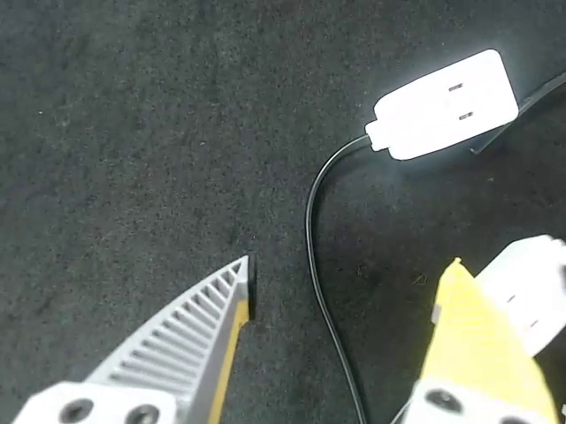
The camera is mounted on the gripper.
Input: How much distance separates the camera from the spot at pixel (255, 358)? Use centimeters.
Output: 16.5
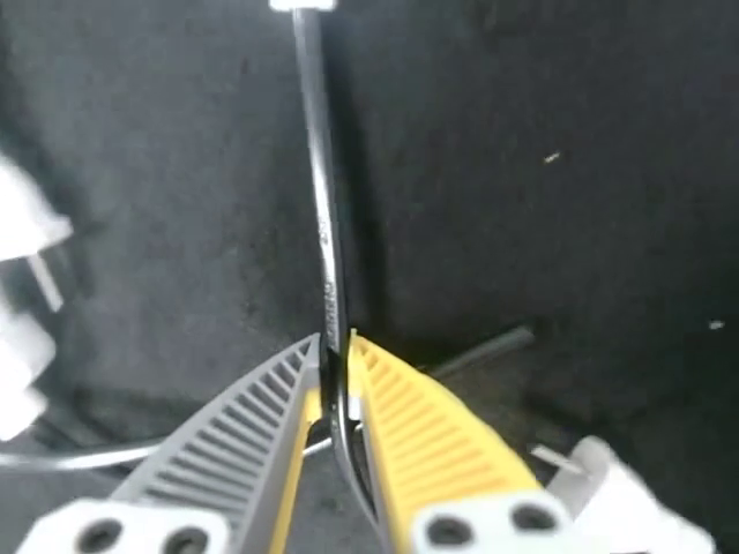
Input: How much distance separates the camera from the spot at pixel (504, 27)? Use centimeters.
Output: 10.2
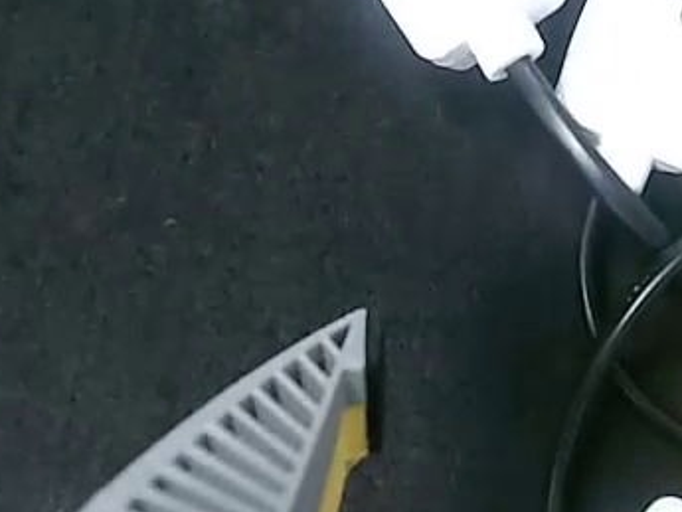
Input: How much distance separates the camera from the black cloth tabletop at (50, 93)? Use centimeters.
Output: 17.7
